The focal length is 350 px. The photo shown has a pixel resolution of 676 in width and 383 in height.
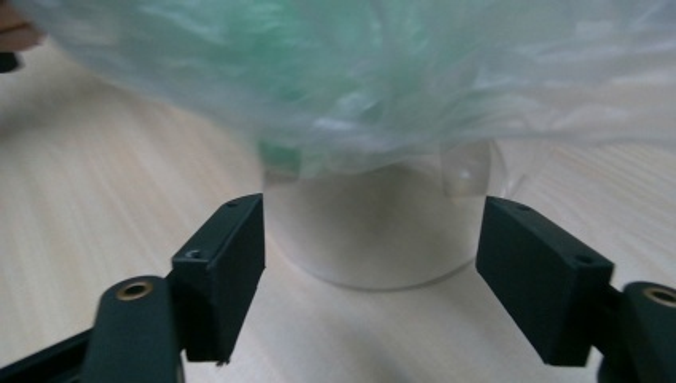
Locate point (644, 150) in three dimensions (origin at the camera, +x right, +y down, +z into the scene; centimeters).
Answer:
(17.0, -2.2, 19.0)

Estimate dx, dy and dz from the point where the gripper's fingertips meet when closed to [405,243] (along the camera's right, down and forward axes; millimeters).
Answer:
(26, 20, 65)

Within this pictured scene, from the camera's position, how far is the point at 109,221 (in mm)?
210

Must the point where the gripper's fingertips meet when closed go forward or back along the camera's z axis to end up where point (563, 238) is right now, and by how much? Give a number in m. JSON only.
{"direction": "back", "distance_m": 0.037}

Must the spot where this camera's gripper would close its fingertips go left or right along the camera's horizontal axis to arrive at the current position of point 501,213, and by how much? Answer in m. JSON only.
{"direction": "right", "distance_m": 0.034}

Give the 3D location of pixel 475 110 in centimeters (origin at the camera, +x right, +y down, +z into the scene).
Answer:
(8.8, -5.1, 22.1)

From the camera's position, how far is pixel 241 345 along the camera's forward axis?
0.16 metres

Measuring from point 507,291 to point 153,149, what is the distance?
0.24 m

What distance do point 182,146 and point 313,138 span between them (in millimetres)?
94

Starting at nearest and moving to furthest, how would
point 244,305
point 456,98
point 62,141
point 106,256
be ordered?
point 244,305
point 106,256
point 456,98
point 62,141

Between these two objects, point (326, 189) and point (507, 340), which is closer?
point (507, 340)

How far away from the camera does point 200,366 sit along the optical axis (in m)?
0.15

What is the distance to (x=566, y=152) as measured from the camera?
0.643 ft

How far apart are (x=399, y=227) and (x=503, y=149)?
8.1 centimetres

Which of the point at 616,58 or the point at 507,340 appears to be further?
the point at 616,58

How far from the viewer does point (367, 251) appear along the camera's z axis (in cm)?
17.7

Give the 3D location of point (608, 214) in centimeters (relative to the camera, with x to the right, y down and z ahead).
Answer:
(13.5, 1.2, 17.1)

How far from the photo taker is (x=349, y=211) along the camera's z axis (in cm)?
19.2

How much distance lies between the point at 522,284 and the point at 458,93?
171 mm

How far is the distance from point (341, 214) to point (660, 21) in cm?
27.0

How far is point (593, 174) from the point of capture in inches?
7.29

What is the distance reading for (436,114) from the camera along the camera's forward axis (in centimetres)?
22.0

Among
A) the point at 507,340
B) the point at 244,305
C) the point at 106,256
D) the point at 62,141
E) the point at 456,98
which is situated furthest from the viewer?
the point at 62,141

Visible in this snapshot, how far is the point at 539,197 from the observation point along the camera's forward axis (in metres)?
0.18

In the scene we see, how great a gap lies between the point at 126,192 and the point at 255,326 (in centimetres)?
13.0

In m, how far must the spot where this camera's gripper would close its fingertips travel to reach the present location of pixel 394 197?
0.09

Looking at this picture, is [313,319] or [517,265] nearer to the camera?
[517,265]
